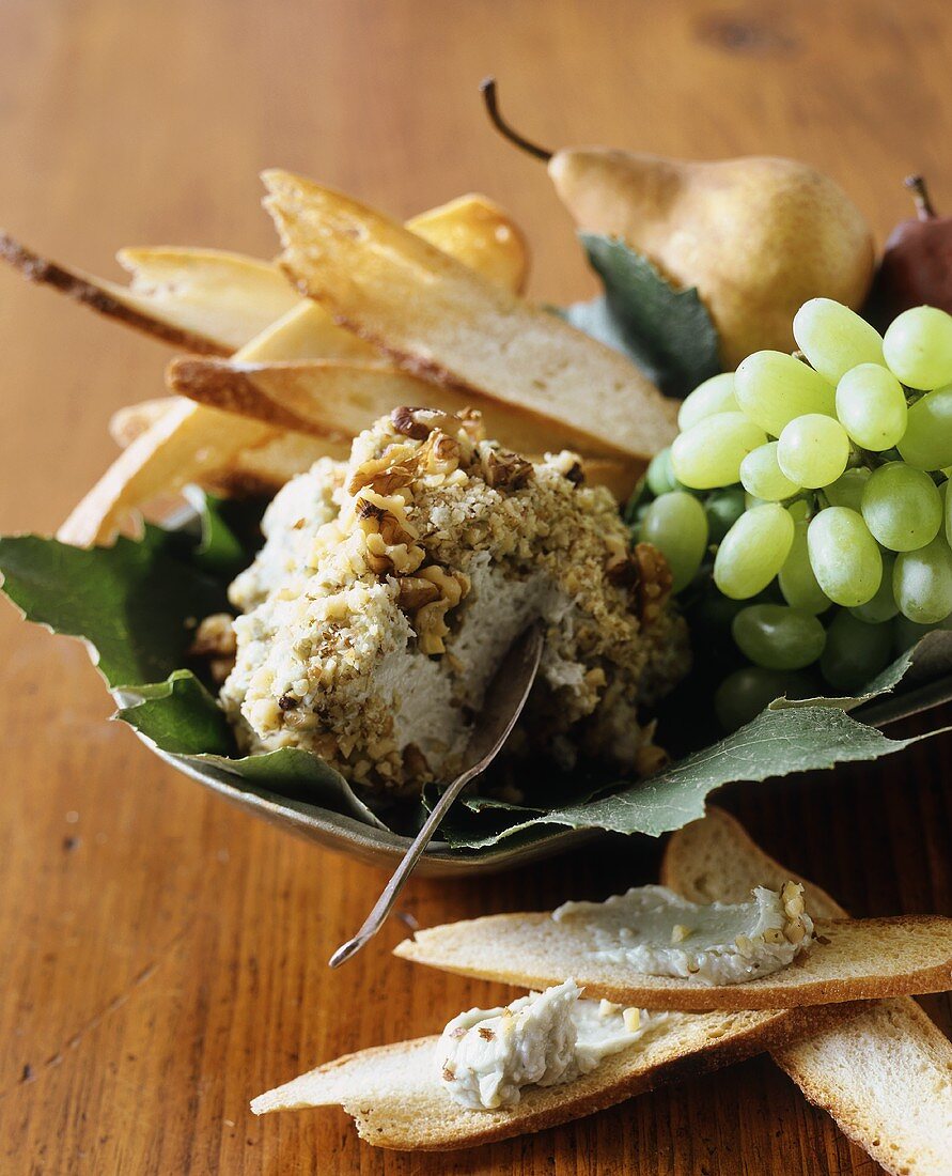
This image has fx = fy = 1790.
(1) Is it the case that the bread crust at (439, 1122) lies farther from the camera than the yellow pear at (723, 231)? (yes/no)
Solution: No
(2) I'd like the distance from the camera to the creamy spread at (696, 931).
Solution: About 39.8 centimetres
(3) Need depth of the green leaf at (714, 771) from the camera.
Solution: About 37.1 centimetres
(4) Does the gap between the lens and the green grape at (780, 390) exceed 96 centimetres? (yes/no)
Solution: No
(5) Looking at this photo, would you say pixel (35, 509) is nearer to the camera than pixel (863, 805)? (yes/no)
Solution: No
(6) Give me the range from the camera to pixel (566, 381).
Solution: About 46.4 centimetres
